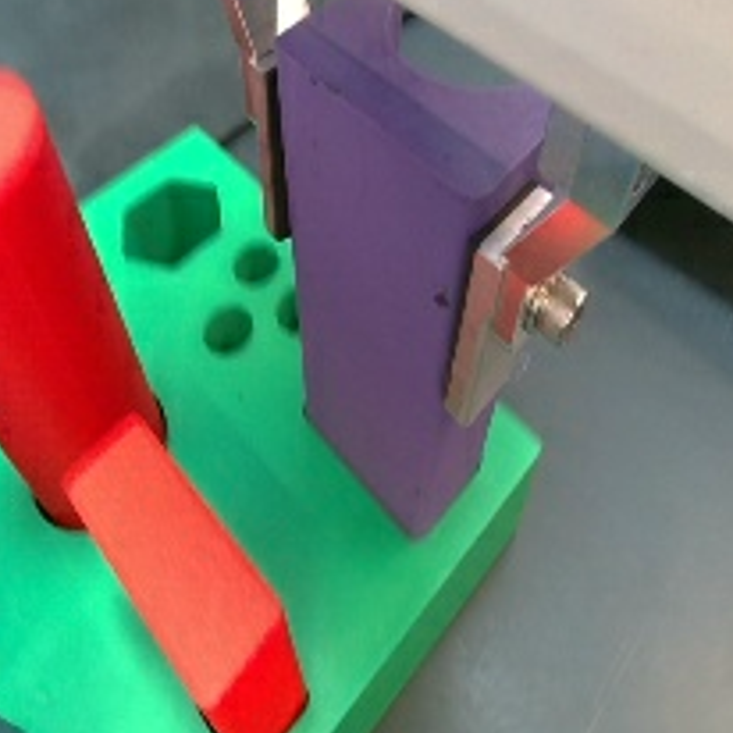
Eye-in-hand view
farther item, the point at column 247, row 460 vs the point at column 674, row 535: point at column 674, row 535
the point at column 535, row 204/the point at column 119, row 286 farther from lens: point at column 119, row 286
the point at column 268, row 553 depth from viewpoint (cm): 19
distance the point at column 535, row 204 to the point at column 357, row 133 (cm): 4
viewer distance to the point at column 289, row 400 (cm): 22
